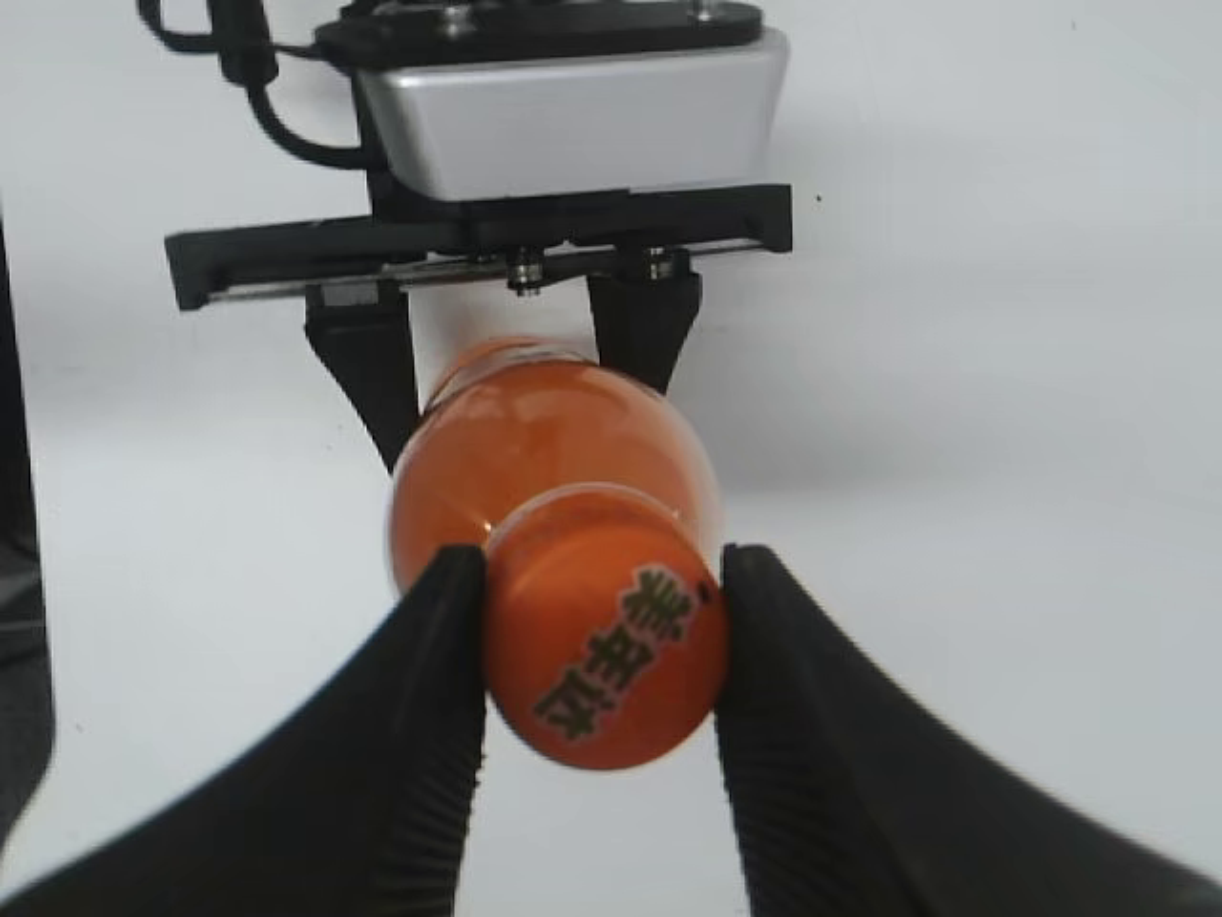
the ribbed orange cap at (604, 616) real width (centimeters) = 2.7
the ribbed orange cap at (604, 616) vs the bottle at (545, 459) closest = ribbed orange cap
